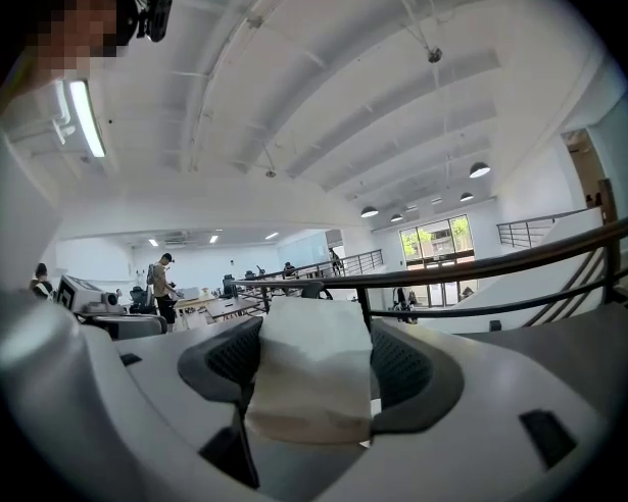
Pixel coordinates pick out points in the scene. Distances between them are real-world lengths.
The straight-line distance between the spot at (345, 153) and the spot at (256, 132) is 2.40 m.
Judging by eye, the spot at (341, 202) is 6.06 m from the camera.
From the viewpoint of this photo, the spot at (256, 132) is 2.46 m away.
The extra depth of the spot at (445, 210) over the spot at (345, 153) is 1.25 m.
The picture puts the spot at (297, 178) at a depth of 4.63 m.
